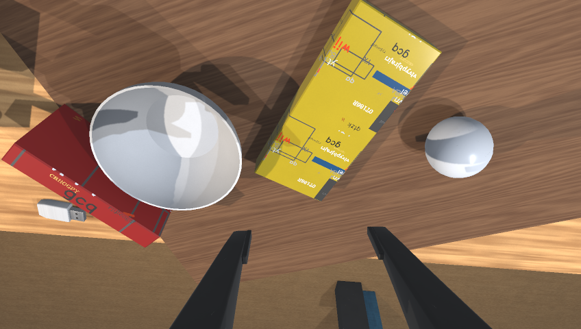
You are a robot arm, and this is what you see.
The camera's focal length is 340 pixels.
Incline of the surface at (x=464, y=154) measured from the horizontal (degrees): 24
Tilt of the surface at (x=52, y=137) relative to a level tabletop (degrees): 90
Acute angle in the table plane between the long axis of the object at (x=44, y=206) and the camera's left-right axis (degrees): 15
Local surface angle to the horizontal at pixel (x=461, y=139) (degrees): 50
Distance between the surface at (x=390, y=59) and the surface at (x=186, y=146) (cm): 15.6
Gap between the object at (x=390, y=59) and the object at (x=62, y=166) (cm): 7.4
